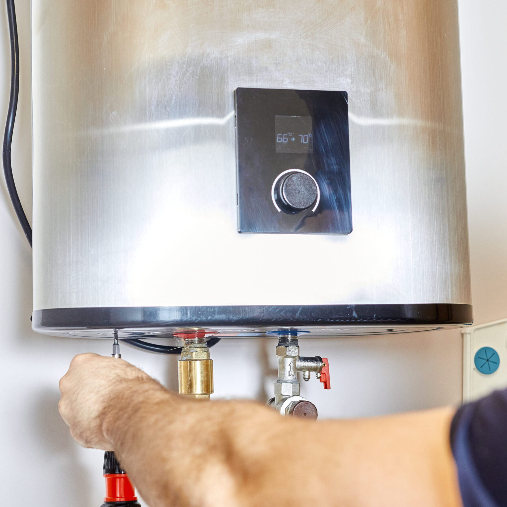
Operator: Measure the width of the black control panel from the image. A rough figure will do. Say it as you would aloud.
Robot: Eleven centimetres
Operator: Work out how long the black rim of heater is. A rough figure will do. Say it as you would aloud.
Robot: Forty-two centimetres
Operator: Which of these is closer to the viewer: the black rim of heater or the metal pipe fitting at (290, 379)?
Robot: The black rim of heater
